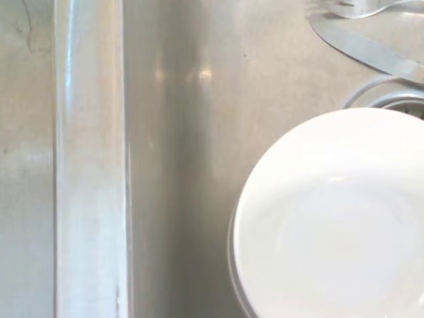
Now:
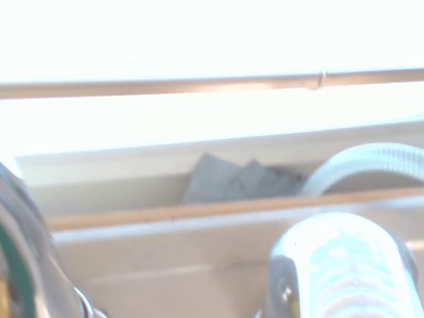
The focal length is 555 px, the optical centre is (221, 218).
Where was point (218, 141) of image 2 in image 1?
out of view
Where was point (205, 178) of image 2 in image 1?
out of view
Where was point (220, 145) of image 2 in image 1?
out of view
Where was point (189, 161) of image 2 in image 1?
out of view
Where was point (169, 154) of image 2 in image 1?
out of view
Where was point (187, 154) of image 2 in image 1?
out of view
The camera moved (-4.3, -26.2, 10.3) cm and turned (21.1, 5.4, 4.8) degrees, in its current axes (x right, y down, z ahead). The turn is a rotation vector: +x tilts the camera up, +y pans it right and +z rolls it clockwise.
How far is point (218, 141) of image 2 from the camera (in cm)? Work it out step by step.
Same point in image 1: out of view, so can't triangulate
Estimated depth ≈ 41.4 cm
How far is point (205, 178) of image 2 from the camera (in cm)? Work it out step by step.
Same point in image 1: out of view, so can't triangulate
Estimated depth ≈ 43.5 cm
